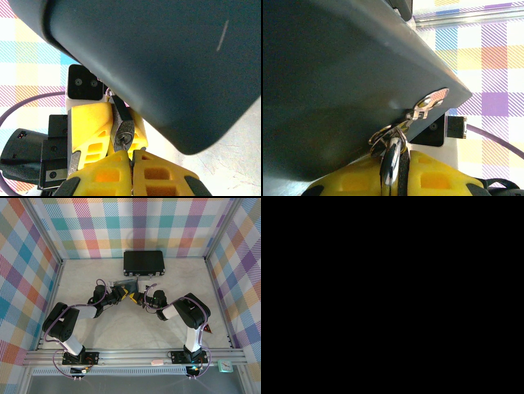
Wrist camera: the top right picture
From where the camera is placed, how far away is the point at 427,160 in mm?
82

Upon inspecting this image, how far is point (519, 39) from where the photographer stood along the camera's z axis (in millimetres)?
669

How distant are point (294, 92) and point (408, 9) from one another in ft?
1.13

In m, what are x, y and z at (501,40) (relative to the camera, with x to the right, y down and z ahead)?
(0.407, -0.215, 0.688)

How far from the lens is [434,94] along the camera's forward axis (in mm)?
86

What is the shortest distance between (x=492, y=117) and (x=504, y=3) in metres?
0.41

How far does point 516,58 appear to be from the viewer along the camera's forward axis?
2.189 feet

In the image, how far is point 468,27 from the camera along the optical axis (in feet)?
2.39

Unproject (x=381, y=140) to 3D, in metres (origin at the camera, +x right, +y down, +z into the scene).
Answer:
(-0.005, 0.019, 0.083)

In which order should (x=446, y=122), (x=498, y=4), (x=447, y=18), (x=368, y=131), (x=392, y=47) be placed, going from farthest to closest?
(x=447, y=18) → (x=498, y=4) → (x=446, y=122) → (x=368, y=131) → (x=392, y=47)

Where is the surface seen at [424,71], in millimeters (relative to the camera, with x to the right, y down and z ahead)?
(11, -10, 67)

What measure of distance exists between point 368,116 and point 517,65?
763 mm

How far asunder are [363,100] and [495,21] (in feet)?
2.63

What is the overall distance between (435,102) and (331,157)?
5.5cm

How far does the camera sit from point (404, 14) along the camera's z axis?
13.53 inches

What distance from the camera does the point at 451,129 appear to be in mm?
190

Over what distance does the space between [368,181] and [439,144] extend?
0.435 feet

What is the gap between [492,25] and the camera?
2.301ft

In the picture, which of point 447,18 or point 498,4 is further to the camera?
point 447,18

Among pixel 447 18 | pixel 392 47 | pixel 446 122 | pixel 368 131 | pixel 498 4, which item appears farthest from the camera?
pixel 447 18

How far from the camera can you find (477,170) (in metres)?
0.67

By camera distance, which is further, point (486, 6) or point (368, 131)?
point (486, 6)

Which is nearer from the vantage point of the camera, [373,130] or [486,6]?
[373,130]
